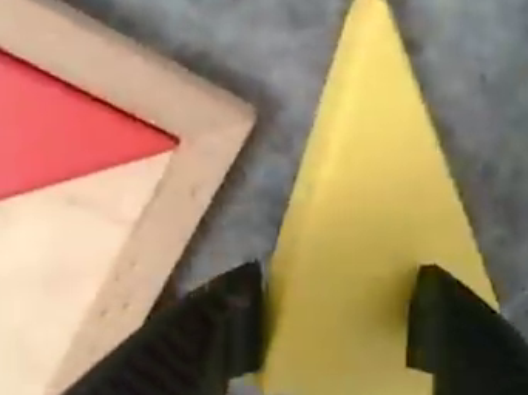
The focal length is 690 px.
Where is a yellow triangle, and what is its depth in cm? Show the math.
Position in the image: (374, 210)
Edges: (295, 185), (473, 236)
Apparent size = √((473 − 295)² + (236 − 185)²) = 185 px
Real size ≈ 3.4 cm
Distance = focal length × real size / apparent size = 690 × 3.4 / 185 = 12.7 cm
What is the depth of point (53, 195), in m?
0.12
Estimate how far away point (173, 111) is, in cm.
11.4
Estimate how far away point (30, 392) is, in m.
0.14
